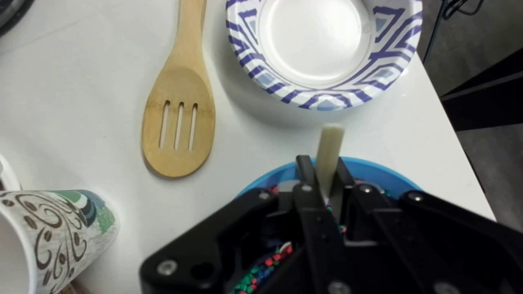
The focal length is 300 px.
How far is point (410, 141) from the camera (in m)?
0.26
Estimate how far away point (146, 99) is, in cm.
25.8
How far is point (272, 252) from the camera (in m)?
0.13
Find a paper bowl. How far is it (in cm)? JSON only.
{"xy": [316, 45], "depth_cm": 25.9}
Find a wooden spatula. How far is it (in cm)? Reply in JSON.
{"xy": [179, 87], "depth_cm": 25.4}
